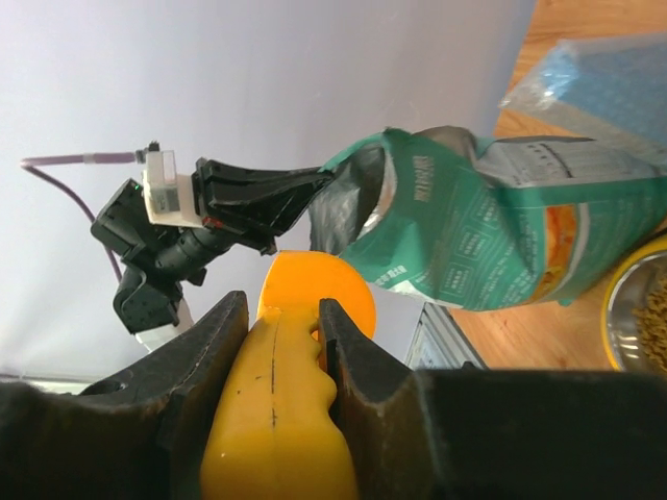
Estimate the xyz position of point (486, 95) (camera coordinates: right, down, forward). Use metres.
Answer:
(0.273, -0.278, 0.820)

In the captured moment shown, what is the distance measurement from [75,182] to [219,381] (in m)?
0.815

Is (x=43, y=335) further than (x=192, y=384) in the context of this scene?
Yes

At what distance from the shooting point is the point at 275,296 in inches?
6.32

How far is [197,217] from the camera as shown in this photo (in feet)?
1.327

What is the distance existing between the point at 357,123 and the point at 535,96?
0.460 metres

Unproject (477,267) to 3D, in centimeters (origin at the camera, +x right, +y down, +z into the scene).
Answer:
(13.5, 1.6, 43.2)

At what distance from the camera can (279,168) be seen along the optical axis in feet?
2.676

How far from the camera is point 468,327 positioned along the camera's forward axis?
2.737 ft

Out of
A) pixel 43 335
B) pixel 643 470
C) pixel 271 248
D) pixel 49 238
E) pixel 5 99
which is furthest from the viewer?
pixel 43 335

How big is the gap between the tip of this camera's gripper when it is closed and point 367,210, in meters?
0.250

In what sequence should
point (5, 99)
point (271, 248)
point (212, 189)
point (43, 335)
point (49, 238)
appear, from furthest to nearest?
point (43, 335) → point (49, 238) → point (5, 99) → point (271, 248) → point (212, 189)

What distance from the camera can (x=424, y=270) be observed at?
0.412m

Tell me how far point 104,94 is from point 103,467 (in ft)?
2.628

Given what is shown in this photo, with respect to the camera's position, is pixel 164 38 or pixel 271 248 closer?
pixel 271 248

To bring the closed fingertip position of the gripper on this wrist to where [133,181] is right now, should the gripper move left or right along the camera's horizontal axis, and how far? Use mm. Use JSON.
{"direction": "left", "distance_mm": 184}

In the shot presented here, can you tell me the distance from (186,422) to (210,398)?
16mm

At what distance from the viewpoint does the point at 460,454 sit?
31 mm

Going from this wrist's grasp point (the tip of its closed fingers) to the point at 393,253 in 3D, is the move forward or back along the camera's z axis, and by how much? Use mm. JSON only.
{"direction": "forward", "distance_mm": 258}

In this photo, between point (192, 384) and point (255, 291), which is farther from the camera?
point (255, 291)

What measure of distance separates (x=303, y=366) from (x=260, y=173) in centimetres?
35.8

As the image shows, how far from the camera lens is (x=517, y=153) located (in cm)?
45.1

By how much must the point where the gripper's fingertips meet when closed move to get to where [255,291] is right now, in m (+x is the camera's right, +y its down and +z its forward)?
(-0.144, 0.068, 0.767)

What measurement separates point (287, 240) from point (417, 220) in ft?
1.700

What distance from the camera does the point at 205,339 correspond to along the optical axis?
0.324 ft

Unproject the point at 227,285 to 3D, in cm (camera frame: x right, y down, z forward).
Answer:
(-21.7, 7.3, 90.0)

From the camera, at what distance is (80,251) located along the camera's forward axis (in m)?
0.812
